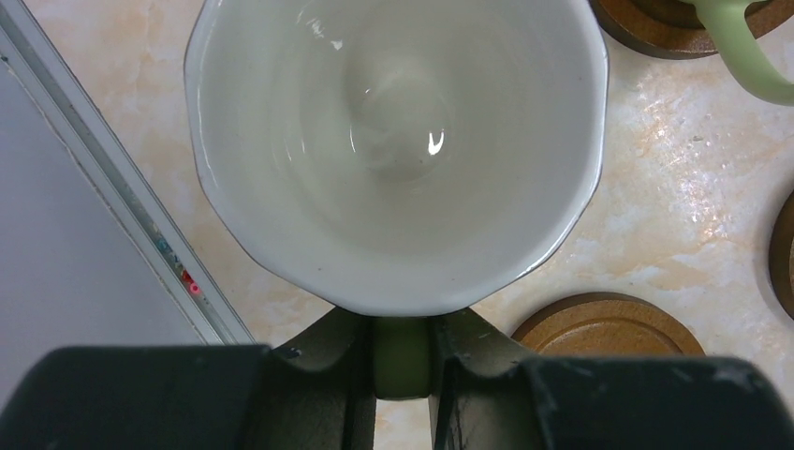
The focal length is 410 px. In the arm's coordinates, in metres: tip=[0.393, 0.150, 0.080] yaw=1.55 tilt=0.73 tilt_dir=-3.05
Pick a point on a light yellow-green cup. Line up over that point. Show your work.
Light yellow-green cup: at (745, 47)
Going straight down, the gripper lands at: (403, 277)
Offset right in the picture ~ 0.118 m
Offset up in the picture ~ 0.083 m
Picture right, in the arm's axes = (cos(yaw), sin(yaw)) = (cos(1.55), sin(1.55)) = (0.021, 1.000)
Picture up, in the arm's axes = (-sin(yaw), cos(yaw)) = (-1.000, 0.021)
Move = offset right * picture right + offset up * picture up = 0.118 * (0.021, 1.000) + 0.083 * (-1.000, 0.021) = (-0.081, 0.120) m
Target = tip + move = (0.393, 0.150) + (-0.081, 0.120) = (0.312, 0.270) m
Length of the move = sqrt((-0.081)**2 + 0.120**2) = 0.145 m
Lined up already (within 0.02 m)? 0.145 >= 0.02, so no
